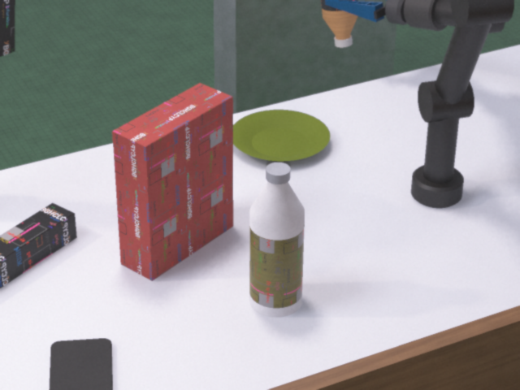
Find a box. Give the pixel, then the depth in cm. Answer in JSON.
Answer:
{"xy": [174, 179], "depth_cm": 169.0}

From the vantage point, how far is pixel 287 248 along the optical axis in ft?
5.299

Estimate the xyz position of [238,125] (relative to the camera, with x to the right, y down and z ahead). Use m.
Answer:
(-0.034, -0.109, 2.043)

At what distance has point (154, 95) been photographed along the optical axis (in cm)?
401.0

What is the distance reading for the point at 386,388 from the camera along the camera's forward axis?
4.074 feet

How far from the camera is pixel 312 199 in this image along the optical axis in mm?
1900

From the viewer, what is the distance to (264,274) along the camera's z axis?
163.9 centimetres

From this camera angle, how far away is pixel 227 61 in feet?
10.823

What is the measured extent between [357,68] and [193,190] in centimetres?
177.5

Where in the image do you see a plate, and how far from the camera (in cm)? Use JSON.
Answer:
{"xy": [280, 135], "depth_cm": 204.3}

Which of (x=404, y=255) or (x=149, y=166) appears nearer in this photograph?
(x=149, y=166)

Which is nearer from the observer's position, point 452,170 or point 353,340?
point 353,340

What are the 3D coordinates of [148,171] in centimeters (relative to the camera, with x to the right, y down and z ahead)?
(-14.0, -2.9, 164.0)

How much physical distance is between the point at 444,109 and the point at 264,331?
16.10 inches

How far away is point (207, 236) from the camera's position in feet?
5.900

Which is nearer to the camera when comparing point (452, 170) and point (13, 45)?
point (452, 170)

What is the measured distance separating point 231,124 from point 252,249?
0.645 feet

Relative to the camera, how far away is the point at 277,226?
1594mm

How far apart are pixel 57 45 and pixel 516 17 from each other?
1.562 meters
